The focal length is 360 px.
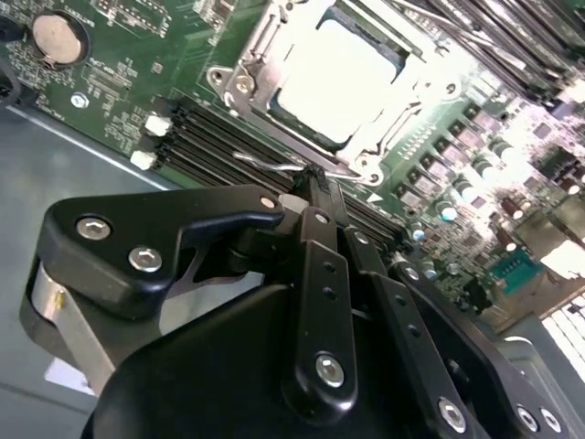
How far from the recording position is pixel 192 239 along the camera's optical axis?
0.302ft

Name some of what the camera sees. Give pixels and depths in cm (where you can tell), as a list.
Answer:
- metal-framed socket [239, 84]: 16.7 cm
- thin wire lever [281, 167]
- cpu [334, 77]: 16.2 cm
- green motherboard [111, 82]: 17.3 cm

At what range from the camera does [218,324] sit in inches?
2.85

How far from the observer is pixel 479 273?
0.23 m

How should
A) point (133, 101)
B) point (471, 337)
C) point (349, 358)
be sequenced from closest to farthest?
1. point (349, 358)
2. point (471, 337)
3. point (133, 101)

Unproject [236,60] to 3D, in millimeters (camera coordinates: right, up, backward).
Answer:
(-25, 72, -166)

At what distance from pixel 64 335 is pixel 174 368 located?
0.107 feet

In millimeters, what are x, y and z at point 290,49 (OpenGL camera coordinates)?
(-1, 73, -157)

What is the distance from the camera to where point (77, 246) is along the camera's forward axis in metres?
0.07

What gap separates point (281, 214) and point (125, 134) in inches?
4.60

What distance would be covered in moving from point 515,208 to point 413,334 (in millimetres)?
144

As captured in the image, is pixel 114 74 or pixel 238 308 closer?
pixel 238 308

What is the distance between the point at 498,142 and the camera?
0.602 feet

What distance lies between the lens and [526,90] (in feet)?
0.55

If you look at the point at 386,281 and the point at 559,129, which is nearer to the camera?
the point at 386,281

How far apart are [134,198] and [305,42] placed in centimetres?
10.6

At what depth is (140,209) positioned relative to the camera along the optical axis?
0.282ft

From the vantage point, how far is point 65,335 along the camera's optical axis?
0.07 m
